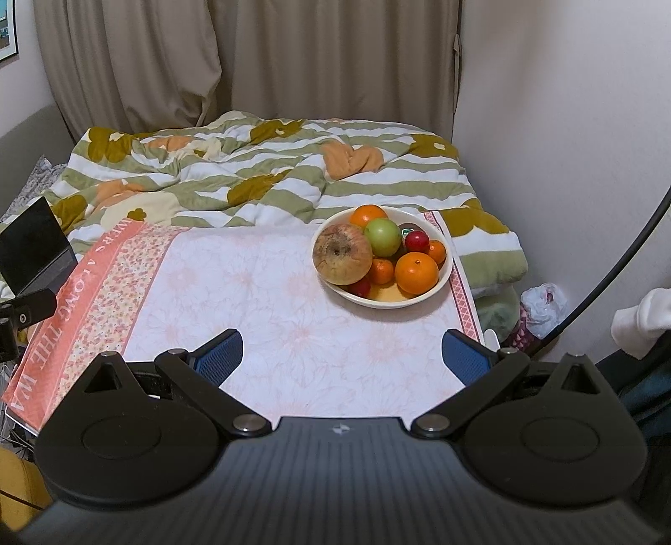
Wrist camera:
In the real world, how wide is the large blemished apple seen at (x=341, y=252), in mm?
69 mm
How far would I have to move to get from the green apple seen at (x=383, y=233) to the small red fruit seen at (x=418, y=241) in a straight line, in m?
0.049 m
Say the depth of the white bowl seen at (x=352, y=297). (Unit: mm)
376 mm
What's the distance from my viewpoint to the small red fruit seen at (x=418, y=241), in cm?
41.3 cm
